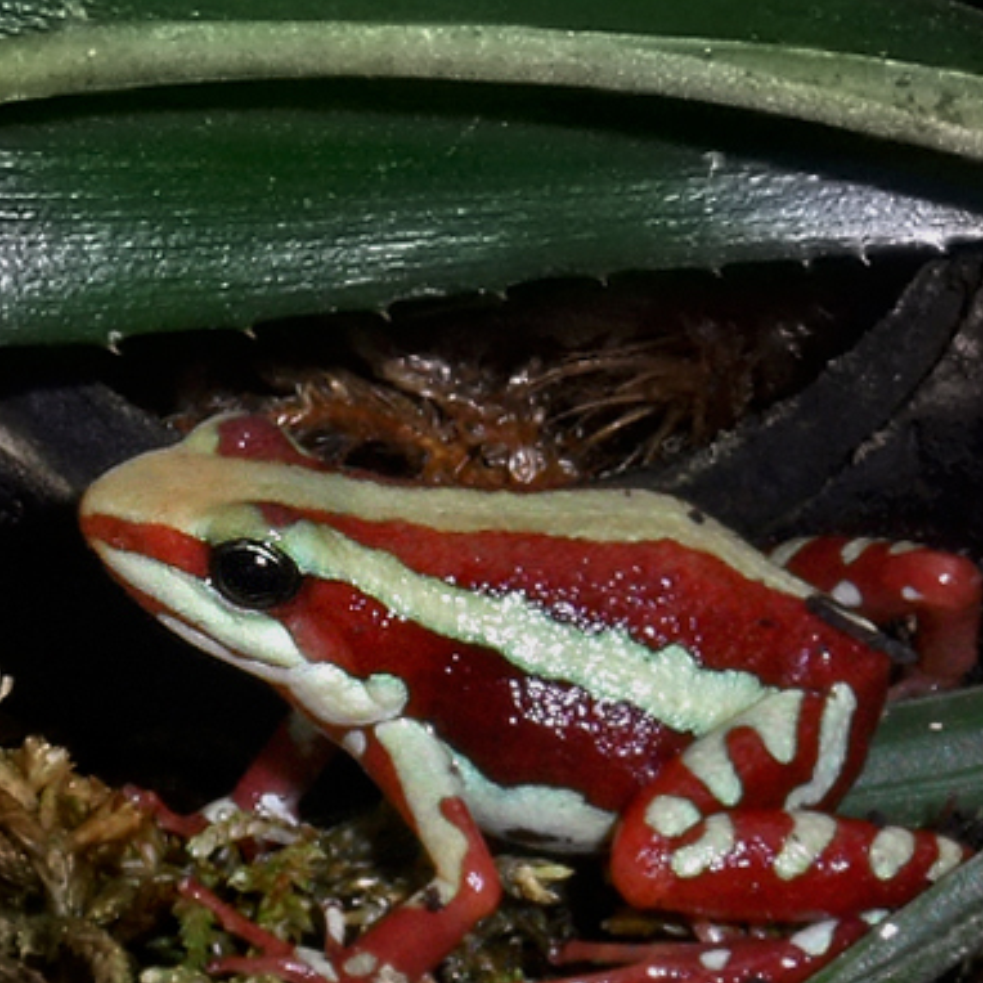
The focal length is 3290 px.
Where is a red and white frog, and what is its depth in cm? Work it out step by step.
Pixel: (551, 701)
Endpoints: (88, 539), (961, 847)
Apparent span = √((961 - 88)² + (847 - 539)²) = 926 px
Real span ≈ 2.3 cm
Distance from the camera = focal length × real span / apparent span = 3290 × 2.3 / 926 = 8.2 cm
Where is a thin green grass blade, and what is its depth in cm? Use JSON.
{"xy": [955, 919], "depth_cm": 7.4}
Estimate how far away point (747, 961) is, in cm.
8.0
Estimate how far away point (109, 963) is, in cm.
8.1
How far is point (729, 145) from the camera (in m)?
0.08
